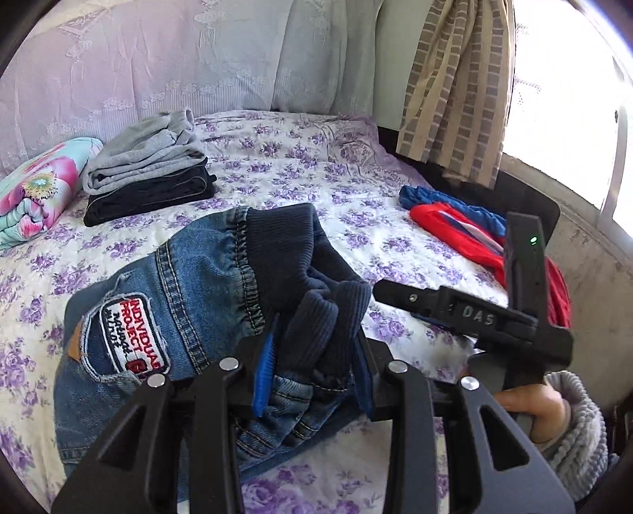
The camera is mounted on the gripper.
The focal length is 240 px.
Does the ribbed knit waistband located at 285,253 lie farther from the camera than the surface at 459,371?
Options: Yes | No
No
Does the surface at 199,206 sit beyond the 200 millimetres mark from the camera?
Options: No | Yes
Yes
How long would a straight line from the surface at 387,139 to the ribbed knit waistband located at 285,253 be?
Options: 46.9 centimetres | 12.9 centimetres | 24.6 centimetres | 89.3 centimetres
89.3 centimetres
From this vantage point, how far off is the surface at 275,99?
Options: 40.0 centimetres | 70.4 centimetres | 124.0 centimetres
70.4 centimetres
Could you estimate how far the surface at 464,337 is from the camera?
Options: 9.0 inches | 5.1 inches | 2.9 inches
9.0 inches
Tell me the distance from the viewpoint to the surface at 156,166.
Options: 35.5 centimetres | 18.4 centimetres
35.5 centimetres
